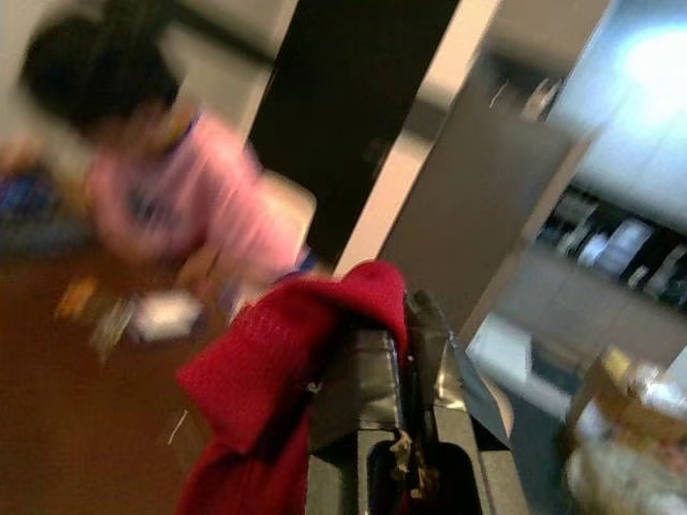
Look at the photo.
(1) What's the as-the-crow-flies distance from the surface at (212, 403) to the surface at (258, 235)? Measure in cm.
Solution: The real-world distance between the surface at (212, 403) and the surface at (258, 235) is approximately 69 centimeters.
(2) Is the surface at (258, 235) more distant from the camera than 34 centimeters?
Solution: yes
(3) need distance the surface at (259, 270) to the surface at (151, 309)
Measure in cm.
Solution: The vector from the surface at (259, 270) to the surface at (151, 309) has a length of 20 centimeters.
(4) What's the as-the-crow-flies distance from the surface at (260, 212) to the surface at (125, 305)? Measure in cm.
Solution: The actual distance between the surface at (260, 212) and the surface at (125, 305) is close to 28 centimeters.
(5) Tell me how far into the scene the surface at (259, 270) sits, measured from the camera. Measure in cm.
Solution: From the lens, the surface at (259, 270) is about 74 centimeters away.
